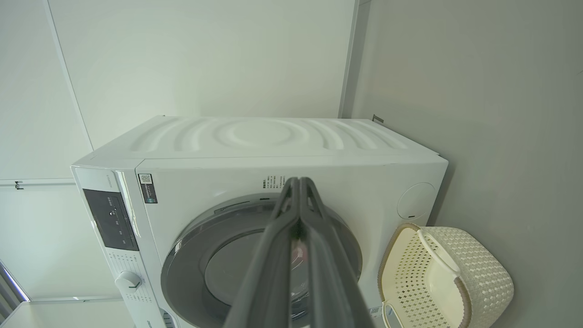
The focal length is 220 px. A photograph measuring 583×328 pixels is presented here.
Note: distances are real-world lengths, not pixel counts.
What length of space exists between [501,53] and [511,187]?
26.2cm

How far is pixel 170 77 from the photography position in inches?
34.02

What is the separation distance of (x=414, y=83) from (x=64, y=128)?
1291 millimetres

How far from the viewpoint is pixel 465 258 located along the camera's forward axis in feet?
1.373

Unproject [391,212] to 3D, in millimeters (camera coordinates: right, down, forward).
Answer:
(248, 76, 540)

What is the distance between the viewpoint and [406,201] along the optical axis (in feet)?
1.747

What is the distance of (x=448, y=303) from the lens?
20.62 inches

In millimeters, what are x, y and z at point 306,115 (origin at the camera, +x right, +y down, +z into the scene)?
(74, -302, 1025)

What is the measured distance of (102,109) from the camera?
34.45 inches

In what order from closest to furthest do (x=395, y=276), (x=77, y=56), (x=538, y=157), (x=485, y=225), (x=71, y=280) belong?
1. (x=538, y=157)
2. (x=485, y=225)
3. (x=395, y=276)
4. (x=77, y=56)
5. (x=71, y=280)

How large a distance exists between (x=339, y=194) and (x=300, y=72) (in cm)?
66.3

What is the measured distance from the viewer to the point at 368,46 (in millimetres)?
947

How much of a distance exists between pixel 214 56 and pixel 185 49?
0.106 metres

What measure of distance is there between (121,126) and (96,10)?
1.344 feet

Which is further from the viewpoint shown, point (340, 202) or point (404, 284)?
point (404, 284)

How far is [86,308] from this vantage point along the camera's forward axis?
124.2 centimetres

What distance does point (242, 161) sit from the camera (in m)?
0.461

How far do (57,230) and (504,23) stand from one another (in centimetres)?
175.3

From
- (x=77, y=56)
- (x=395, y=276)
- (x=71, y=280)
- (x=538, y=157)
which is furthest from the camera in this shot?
(x=71, y=280)

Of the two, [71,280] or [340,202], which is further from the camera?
[71,280]

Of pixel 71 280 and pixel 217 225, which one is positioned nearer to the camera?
pixel 217 225

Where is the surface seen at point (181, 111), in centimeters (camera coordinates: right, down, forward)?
(-45.2, -28.8, 92.7)

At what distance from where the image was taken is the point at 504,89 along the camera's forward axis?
412mm
